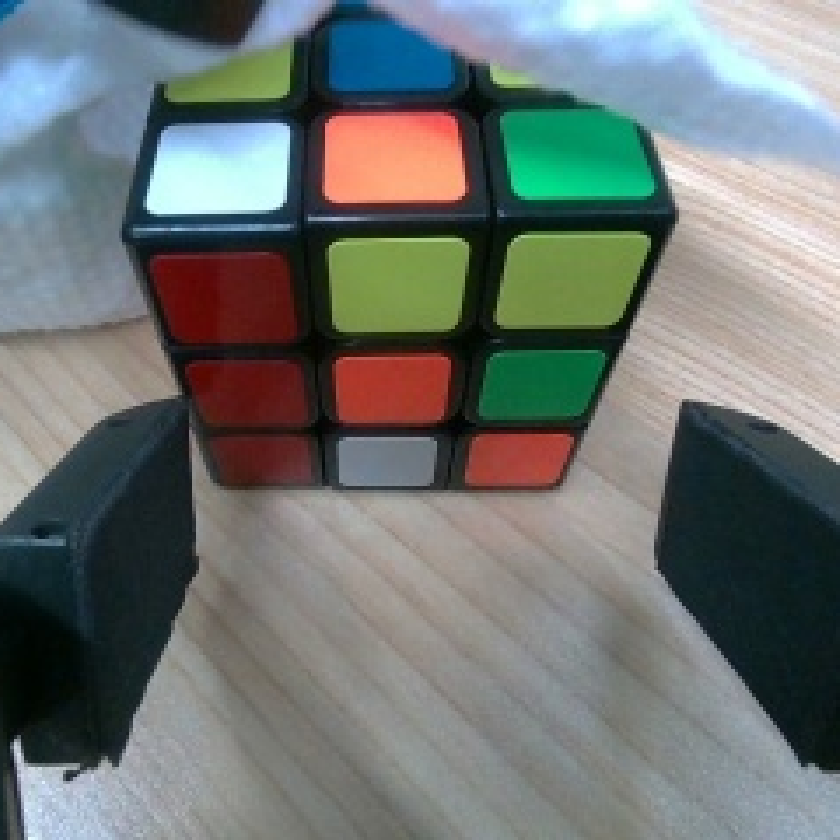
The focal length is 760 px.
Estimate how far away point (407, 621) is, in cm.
11.1
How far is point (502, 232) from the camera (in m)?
0.069
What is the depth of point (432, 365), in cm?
8.5
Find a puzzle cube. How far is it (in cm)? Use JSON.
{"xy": [393, 264], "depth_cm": 7.2}
